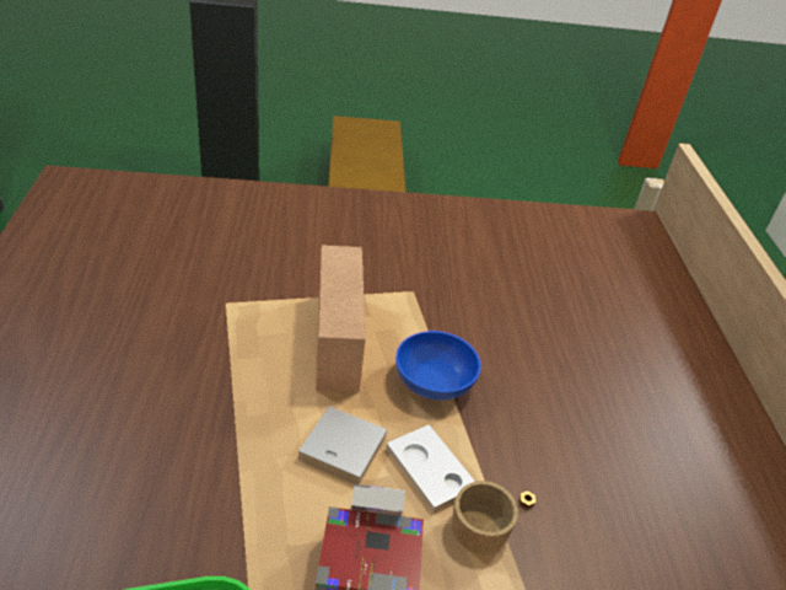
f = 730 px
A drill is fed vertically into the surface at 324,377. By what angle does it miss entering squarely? Around 90°
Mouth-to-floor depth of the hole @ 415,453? Around 0.007 m
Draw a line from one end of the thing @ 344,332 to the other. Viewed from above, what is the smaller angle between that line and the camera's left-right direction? Around 87°
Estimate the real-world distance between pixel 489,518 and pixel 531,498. Around 0.062 m
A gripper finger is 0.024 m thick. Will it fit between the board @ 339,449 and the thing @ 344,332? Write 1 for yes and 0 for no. 1
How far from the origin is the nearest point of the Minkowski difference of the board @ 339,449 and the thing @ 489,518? Around 0.111 m
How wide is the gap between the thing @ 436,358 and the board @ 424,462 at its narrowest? Around 0.037 m
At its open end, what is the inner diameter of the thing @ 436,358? Around 0.108 m
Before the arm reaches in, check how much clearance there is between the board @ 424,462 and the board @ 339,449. Around 0.007 m
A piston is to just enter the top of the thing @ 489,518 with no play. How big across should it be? Around 0.061 m
